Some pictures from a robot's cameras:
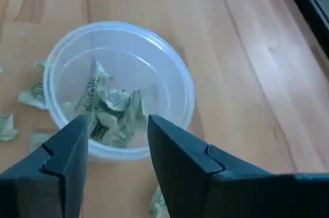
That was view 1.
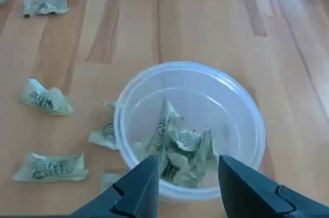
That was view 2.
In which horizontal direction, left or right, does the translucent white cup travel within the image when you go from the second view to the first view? left
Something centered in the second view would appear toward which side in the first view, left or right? left
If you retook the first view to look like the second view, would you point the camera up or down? up
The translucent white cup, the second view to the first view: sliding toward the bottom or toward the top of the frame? toward the top
